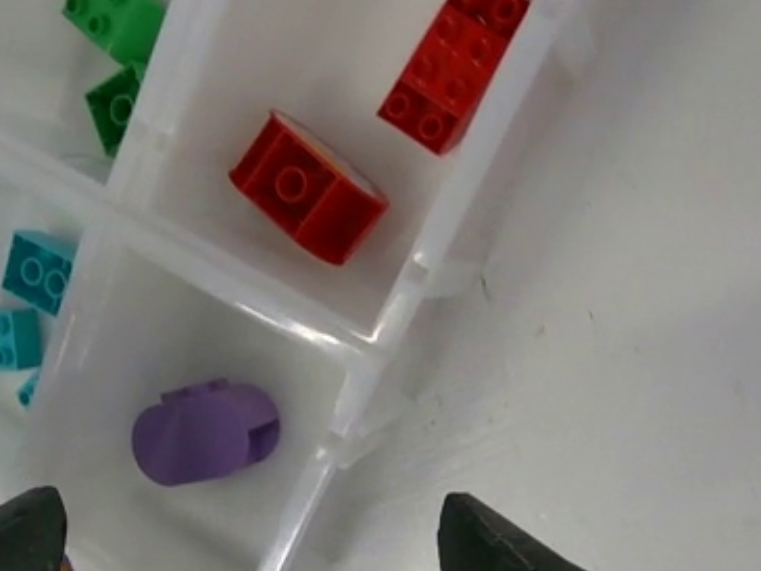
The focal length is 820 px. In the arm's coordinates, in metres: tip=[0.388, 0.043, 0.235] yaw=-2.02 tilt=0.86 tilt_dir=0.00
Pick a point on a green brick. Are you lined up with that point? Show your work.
Green brick: at (115, 11)
Where the gripper would land if lowered straight down: (505, 396)
Offset right in the picture ≈ -0.172 m
Offset up in the picture ≈ 0.171 m
Picture right, in the arm's axes = (cos(yaw), sin(yaw)) = (cos(-2.02), sin(-2.02)) = (-0.434, -0.901)
Picture up, in the arm's axes = (-sin(yaw), cos(yaw)) = (0.901, -0.434)
Move = offset right × picture right + offset up × picture up = -0.172 × (-0.434, -0.901) + 0.171 × (0.901, -0.434) = (0.229, 0.081) m
Goal = tip + move = (0.388, 0.043) + (0.229, 0.081) = (0.617, 0.124) m
Length of the move = √(0.229² + 0.081²) = 0.243 m
Lined up (within 0.02 m)? 0.243 ≥ 0.02, so no
